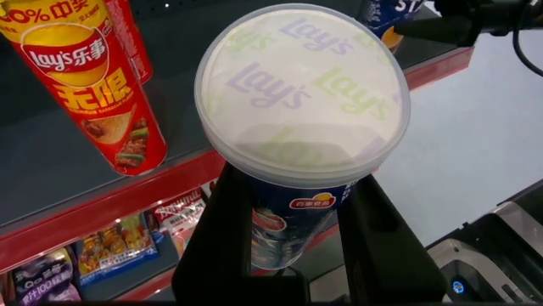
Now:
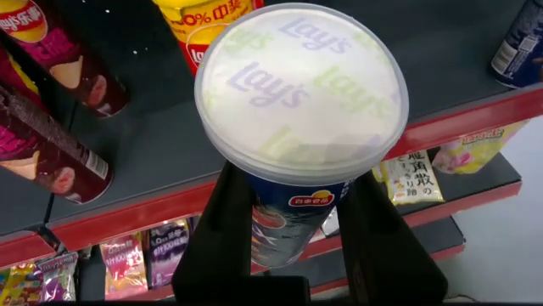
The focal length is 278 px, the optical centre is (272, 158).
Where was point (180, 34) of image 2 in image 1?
[8, 33]
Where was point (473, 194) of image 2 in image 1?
hidden
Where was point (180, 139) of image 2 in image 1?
[39, 158]
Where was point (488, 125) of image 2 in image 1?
hidden
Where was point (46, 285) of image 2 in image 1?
out of view
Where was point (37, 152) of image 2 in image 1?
out of view
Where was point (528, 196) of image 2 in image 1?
[386, 169]
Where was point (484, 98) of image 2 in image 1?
hidden
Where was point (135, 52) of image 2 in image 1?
out of view
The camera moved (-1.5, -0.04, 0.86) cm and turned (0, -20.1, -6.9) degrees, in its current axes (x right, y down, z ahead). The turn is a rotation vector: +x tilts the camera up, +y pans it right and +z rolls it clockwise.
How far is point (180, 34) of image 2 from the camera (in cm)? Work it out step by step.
Same point in image 1: (8, 33)
Lens distortion: small
Corrected for the turn = (8, 33) rotated by (0, 20.1, 6.9) degrees = (164, 39)
Parallax in x = 164 - 180 = -16 px
Pixels from centre = 164 - 272 = -108 px
Depth = (focal length * move right - pixels from centre * move ahead) / parallax = (278 * (-1.5) - (-108) * 0.86) / (-16) = (-417 - (-92.88)) / (-16) = -324.12 / (-16) = 20.3 cm
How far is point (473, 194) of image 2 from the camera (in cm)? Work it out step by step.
Same point in image 1: hidden, so can't triangulate
Depth by eye ~ 68.4 cm
